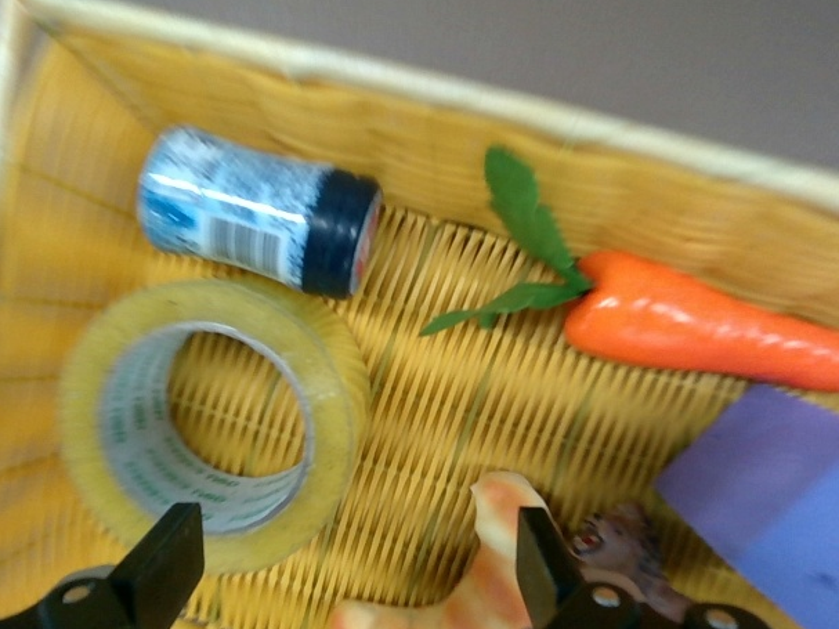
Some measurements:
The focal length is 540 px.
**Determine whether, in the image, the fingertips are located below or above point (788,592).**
In the image, the fingertips are above point (788,592).

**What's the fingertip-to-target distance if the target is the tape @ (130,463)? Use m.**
0.105 m.

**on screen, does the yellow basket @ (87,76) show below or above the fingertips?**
The yellow basket @ (87,76) appears above the fingertips in the image.

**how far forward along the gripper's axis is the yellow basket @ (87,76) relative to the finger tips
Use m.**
Close to 0.045 m.

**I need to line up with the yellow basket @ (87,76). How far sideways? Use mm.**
About 101 mm left, I think.

